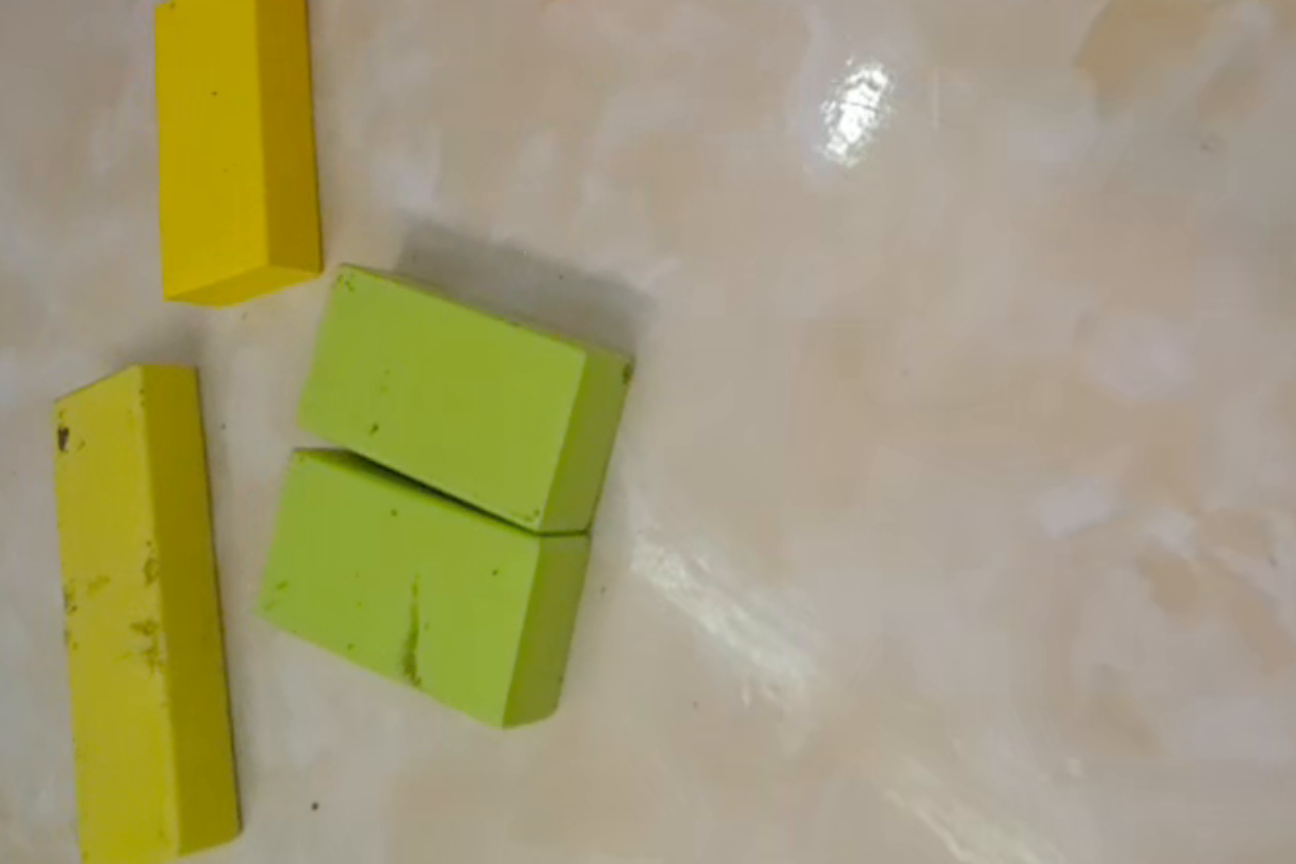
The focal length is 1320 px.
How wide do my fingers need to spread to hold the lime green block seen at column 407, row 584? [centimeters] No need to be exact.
About 3 centimeters across.
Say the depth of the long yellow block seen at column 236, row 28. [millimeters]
269 millimeters.
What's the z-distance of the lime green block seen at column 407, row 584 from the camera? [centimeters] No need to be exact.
Estimated at 23 centimeters.
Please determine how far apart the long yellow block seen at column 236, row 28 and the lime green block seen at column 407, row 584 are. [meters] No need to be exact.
It comes to 0.11 meters.
